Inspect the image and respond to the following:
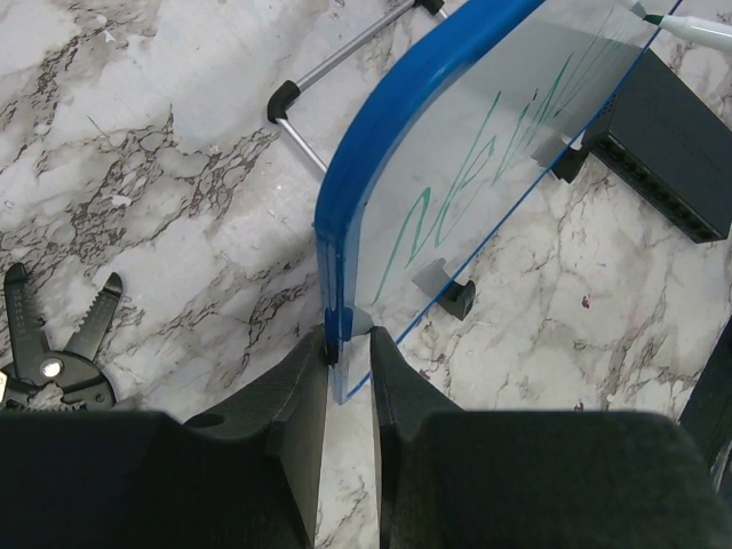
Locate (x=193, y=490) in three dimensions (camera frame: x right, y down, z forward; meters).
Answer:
(-0.019, 0.023, 0.048)

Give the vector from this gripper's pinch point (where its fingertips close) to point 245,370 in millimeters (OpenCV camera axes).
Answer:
(-59, 29, 88)

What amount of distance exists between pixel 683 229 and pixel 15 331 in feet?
1.578

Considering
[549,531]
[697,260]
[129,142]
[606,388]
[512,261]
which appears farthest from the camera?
[697,260]

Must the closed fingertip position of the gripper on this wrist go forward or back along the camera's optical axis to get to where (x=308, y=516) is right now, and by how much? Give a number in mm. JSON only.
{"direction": "back", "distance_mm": 41}

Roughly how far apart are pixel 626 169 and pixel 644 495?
39.3cm

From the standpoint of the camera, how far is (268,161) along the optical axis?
253mm

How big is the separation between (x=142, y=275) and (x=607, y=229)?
33.7cm

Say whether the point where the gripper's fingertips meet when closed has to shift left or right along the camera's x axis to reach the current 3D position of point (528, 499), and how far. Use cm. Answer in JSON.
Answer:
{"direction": "right", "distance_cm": 1.8}

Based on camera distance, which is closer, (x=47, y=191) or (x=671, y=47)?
(x=47, y=191)

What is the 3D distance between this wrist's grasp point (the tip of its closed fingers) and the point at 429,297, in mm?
115

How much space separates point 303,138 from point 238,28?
7.2 centimetres

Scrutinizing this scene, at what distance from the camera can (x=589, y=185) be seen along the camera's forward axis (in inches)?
14.01

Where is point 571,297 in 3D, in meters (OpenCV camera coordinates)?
(0.152, 0.014, 0.336)

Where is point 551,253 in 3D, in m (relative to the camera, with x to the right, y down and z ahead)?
(0.136, -0.020, 0.333)

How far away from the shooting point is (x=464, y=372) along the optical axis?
0.293 meters

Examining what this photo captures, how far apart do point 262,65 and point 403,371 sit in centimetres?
22.3

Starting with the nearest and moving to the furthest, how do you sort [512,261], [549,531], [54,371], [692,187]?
[549,531] → [54,371] → [512,261] → [692,187]

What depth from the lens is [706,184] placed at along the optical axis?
37.5cm

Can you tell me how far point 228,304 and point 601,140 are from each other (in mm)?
301

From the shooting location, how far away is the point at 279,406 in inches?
3.27

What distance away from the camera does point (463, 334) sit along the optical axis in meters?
0.295

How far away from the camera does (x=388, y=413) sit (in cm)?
8.0

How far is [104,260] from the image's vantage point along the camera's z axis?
0.216 metres

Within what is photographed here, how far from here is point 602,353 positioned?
0.344 metres

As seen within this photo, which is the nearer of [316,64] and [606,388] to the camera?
[316,64]
